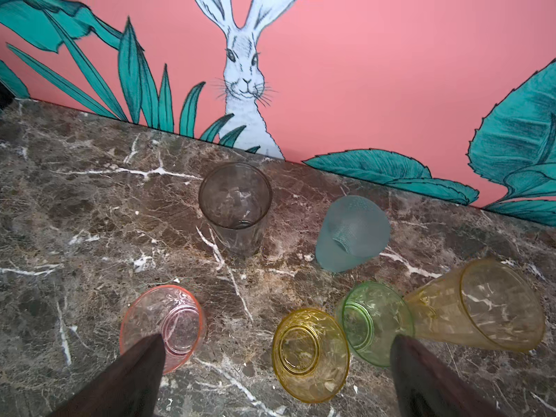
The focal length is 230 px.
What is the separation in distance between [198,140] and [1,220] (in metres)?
0.339

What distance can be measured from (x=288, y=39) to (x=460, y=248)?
16.58 inches

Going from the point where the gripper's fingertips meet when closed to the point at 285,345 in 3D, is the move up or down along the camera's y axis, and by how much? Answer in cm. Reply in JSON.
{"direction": "down", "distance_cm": 12.8}

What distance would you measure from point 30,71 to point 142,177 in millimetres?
287

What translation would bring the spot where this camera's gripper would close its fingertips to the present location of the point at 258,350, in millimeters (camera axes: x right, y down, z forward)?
(-25, 133, 228)

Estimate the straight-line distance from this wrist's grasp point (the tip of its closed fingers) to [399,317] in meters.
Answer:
0.247

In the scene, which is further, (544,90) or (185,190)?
(185,190)

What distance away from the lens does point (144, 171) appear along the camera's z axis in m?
0.435

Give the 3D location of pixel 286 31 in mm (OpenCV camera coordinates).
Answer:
(11, -209, 304)

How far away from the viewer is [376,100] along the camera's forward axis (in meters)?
0.349

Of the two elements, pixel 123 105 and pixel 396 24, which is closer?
pixel 396 24

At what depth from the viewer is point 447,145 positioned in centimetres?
37.9

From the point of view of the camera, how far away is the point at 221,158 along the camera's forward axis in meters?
0.460

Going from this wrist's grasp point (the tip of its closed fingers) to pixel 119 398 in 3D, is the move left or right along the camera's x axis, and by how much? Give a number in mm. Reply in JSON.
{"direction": "left", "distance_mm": 46}

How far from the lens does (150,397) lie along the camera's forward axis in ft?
0.272

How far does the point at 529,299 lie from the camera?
24.2 centimetres

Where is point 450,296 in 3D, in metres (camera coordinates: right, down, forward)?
(0.183, 0.088, 0.248)

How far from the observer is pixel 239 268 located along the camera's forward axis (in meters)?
0.369

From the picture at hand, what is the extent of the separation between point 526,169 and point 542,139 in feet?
0.197

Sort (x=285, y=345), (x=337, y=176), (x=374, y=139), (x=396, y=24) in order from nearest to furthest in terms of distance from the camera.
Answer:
(x=396, y=24), (x=285, y=345), (x=374, y=139), (x=337, y=176)

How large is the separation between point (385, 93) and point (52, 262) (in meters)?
0.548

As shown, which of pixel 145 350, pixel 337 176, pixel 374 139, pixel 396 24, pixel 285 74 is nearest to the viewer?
pixel 145 350

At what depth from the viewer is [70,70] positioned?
1.380 feet

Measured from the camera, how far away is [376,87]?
0.333m

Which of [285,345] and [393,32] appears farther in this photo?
[285,345]

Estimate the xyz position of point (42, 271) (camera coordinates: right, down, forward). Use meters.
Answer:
(-0.355, 0.089, 0.345)
